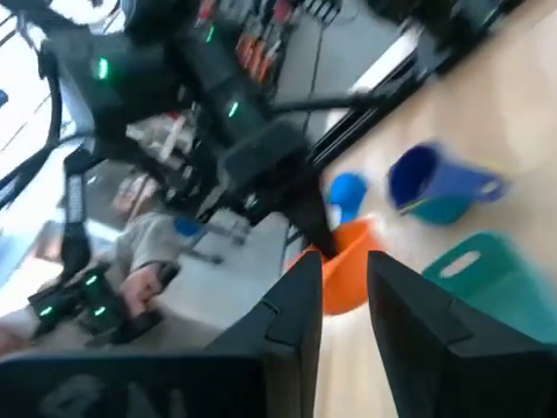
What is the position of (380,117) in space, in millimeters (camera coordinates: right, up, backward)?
(172, 154, -617)

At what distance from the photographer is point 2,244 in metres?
3.332

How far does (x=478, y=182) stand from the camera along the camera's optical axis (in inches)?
12.26

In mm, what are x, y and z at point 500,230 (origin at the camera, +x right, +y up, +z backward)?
(207, -20, -330)

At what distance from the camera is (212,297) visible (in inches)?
125.02

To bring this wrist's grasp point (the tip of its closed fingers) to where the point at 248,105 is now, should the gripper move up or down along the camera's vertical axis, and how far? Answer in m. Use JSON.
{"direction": "up", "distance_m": 0.093}

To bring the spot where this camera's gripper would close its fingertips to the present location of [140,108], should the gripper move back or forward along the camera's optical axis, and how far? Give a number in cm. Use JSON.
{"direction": "forward", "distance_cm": 15.0}

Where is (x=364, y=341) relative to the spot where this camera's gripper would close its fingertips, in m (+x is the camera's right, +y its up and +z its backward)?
(0.082, -0.138, -0.325)

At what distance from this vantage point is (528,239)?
302mm

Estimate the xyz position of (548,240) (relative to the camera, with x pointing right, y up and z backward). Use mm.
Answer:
(222, -26, -286)

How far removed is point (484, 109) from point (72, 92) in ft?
1.334

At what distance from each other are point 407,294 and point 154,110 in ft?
0.777

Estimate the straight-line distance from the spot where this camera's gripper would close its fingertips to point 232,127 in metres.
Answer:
0.190

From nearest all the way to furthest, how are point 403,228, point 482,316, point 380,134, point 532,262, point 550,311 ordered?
1. point 482,316
2. point 550,311
3. point 532,262
4. point 403,228
5. point 380,134

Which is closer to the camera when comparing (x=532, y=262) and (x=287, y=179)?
(x=287, y=179)

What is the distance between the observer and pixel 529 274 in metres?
0.286

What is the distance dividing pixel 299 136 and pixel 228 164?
0.049 m

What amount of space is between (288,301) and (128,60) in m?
0.231

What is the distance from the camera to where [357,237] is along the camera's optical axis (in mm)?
267

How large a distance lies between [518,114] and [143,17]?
0.359 metres

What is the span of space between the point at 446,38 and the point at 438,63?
3.2 cm

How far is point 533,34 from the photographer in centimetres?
39.3

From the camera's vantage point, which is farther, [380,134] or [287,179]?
[380,134]

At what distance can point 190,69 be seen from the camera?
0.914 feet

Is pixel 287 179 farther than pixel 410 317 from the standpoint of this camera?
Yes

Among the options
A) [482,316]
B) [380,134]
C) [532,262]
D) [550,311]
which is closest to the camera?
[482,316]

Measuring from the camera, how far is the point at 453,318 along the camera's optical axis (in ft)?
0.213
